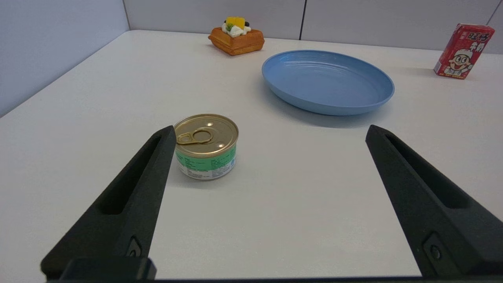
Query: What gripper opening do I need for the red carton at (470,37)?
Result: 0.056 meters
